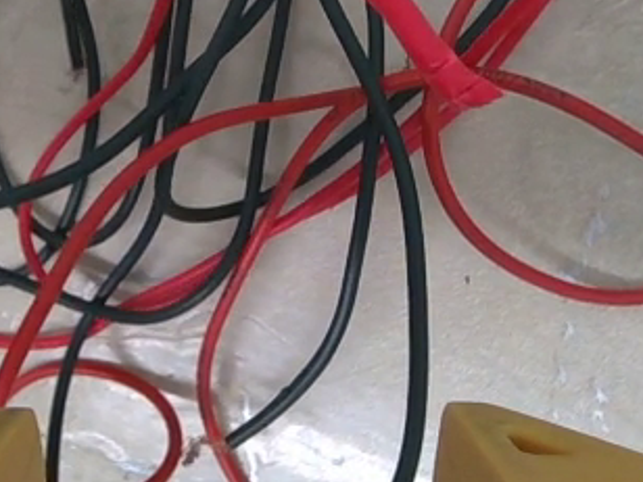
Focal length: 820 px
**Question:** The spot at pixel (318, 201) and the spot at pixel (28, 420): distance in meters?
**Answer:** roughly 0.104 m

**Question:** In this picture, how far from the camera is the spot at pixel (621, 130) in meters?
**Answer:** roughly 0.172 m

**Question:** i need the depth for the spot at pixel (239, 134)
(in meters)
**Answer:** roughly 0.189 m

**Question:** What's the range from the camera to the spot at pixel (28, 420) in meters?
**Answer:** roughly 0.089 m

**Question:** Need depth of the spot at pixel (163, 355) from the camera. (in meters)
**Answer:** roughly 0.200 m

